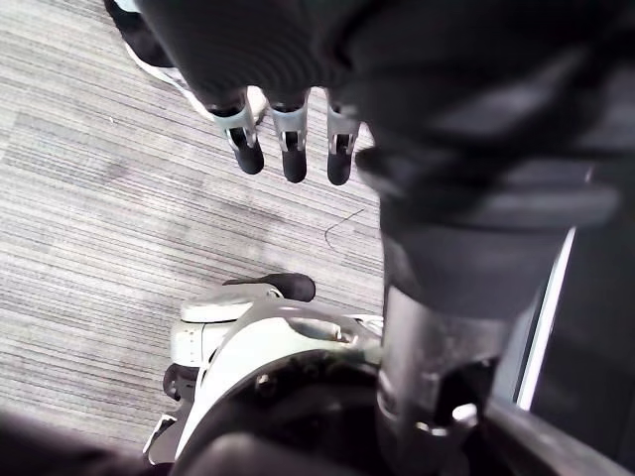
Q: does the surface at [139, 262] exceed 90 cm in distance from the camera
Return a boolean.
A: False
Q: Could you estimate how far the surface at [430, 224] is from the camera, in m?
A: Its depth is about 0.061 m.
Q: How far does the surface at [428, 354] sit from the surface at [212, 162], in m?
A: ~0.576 m
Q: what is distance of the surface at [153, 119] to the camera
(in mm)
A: Close to 549 mm.
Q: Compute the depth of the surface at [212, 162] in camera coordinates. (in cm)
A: Maybe 56.4 cm.
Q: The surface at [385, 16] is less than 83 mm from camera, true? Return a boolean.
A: True
